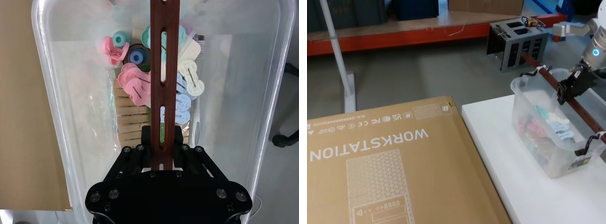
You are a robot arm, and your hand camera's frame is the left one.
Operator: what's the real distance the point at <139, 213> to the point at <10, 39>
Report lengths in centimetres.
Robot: 37.8 centimetres
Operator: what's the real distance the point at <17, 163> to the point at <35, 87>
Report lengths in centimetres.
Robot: 19.1 centimetres
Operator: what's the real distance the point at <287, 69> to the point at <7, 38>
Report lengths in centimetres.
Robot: 105.1 centimetres
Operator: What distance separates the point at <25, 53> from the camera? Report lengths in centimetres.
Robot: 33.3 centimetres
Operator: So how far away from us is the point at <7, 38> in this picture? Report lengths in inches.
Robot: 12.7 inches
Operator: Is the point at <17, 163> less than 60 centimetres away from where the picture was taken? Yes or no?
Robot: yes
